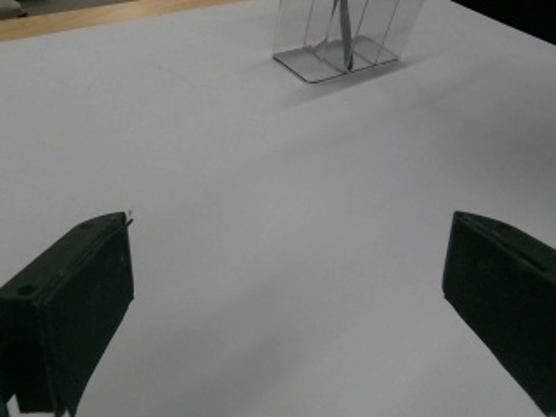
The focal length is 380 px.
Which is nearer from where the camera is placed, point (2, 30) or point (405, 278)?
point (405, 278)

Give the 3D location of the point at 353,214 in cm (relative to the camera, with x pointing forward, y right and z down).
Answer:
(23.4, 4.5, 0.4)

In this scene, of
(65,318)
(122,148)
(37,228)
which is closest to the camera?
(65,318)

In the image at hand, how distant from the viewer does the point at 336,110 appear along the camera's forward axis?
31.1cm

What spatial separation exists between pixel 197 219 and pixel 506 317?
16.1 cm

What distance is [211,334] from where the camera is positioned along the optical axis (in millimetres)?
168

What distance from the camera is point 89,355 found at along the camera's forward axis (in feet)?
0.227

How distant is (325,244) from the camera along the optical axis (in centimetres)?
21.5

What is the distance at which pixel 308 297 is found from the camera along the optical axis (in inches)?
7.45

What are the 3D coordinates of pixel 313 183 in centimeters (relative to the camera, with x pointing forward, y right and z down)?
(24.7, 2.3, -1.6)

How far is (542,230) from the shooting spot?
25.2cm

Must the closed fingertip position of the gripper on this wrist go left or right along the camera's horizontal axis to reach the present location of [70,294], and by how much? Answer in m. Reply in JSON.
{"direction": "left", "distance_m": 0.037}

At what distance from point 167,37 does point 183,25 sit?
0.033 m

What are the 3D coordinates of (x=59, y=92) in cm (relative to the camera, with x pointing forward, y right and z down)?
(27.0, -16.5, -8.7)

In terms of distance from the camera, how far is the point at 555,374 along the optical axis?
7.0cm

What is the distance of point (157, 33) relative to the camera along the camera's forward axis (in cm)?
35.5

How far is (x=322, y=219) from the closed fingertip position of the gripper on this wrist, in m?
0.116

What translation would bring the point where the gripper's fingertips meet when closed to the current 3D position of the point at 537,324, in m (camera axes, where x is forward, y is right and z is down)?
(-0.040, 0.046, 0.015)

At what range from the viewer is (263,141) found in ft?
0.880

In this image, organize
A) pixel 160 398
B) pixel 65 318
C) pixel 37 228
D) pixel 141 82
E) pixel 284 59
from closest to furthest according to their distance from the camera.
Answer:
pixel 65 318, pixel 160 398, pixel 37 228, pixel 141 82, pixel 284 59

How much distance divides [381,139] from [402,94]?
0.079 meters

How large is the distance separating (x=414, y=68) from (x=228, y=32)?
190 mm

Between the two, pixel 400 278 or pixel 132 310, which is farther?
pixel 400 278

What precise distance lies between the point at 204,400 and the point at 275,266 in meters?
0.074

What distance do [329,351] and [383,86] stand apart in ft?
0.853

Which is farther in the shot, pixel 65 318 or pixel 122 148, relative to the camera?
pixel 122 148

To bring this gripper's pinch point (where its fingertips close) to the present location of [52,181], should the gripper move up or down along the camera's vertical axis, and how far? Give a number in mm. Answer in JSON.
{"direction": "up", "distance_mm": 22}
